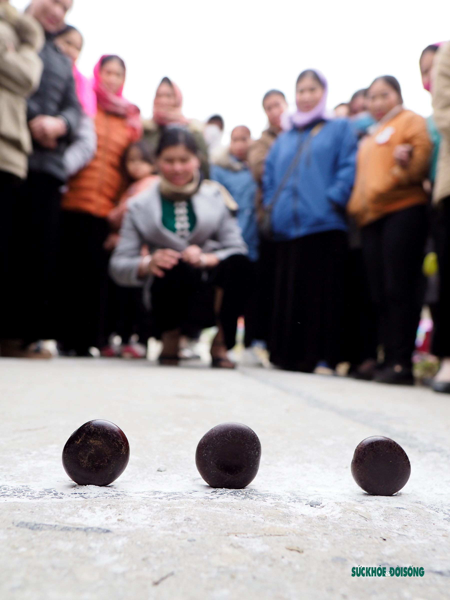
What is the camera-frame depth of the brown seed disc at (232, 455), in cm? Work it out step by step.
Edge pixels: (228, 422), (228, 488)
Actual span across the line of sight ~ 9.3 cm
Span in the image = 488 - 422 = 66 px
Focal length ~ 570 px
Depth = focal length * actual span / span in the image = 570 * 9.3 / 66 = 80.3 cm
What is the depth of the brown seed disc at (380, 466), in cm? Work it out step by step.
Edge pixels: (351, 466), (410, 466)
Actual span across the line of sight ~ 8.4 cm
Span in the image = 410 - 351 = 59 px
Depth = focal length * actual span / span in the image = 570 * 8.4 / 59 = 81.2 cm
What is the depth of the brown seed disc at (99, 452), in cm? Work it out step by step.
Edge pixels: (62, 452), (129, 451)
Actual span across the line of sight ~ 9.2 cm
Span in the image = sqrt((129 - 62)**2 + (452 - 451)**2) = 67 px
Depth = focal length * actual span / span in the image = 570 * 9.2 / 67 = 78.3 cm
